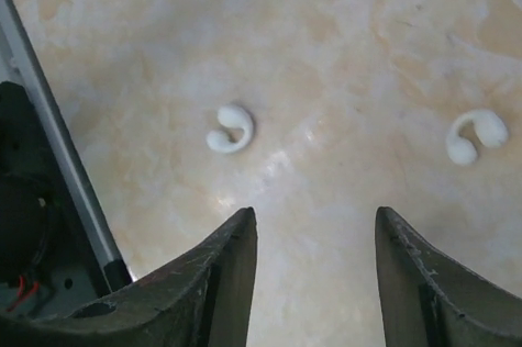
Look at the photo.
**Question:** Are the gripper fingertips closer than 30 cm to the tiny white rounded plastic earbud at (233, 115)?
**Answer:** Yes

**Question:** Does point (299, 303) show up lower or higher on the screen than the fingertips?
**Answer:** Lower

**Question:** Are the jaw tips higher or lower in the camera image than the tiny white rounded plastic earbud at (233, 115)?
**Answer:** Lower

